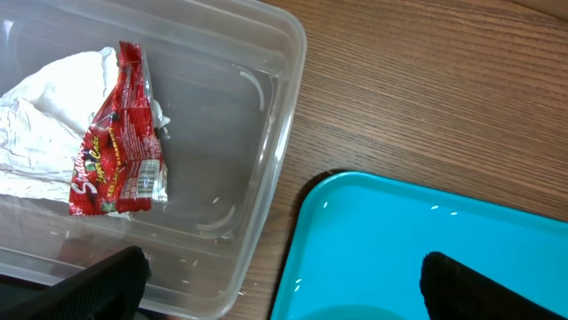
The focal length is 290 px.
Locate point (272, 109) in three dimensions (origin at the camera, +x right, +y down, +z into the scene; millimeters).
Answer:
(-12, -46, 263)

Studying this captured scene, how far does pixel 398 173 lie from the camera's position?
274mm

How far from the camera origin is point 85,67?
233 mm

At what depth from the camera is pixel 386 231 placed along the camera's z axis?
0.892 feet

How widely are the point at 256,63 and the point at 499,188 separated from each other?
262 millimetres

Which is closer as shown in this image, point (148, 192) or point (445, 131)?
point (148, 192)

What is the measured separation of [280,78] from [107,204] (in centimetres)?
17.7

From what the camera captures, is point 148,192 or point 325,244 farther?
point 325,244

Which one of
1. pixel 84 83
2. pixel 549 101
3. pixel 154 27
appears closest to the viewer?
pixel 84 83

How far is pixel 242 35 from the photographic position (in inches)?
10.07

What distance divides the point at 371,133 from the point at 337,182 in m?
0.057

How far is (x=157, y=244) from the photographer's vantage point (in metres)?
0.268

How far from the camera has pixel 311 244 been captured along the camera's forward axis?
27.0 cm

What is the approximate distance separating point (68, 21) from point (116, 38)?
0.044m

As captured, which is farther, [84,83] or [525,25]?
[525,25]

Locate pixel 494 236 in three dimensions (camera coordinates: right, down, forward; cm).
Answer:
(20.3, 7.3, 27.6)

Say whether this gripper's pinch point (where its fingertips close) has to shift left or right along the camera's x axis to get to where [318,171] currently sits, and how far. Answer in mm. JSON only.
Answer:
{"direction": "right", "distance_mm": 32}

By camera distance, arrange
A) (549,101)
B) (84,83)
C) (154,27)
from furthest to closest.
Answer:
(549,101) → (154,27) → (84,83)

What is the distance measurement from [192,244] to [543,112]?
14.16 inches

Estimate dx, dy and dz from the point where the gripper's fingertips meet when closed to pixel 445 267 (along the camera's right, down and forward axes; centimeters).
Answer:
(4.7, -0.3, -1.3)

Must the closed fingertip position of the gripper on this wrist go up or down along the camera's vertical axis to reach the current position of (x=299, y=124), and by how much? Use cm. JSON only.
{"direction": "up", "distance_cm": 6.7}

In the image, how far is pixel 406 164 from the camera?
27.4 centimetres

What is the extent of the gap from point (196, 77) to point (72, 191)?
134mm

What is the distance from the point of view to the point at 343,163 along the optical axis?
27.1 centimetres

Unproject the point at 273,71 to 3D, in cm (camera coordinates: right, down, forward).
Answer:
(-1.0, -8.1, 26.1)

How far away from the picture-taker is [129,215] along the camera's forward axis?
0.862 ft

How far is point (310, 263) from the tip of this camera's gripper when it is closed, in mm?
188
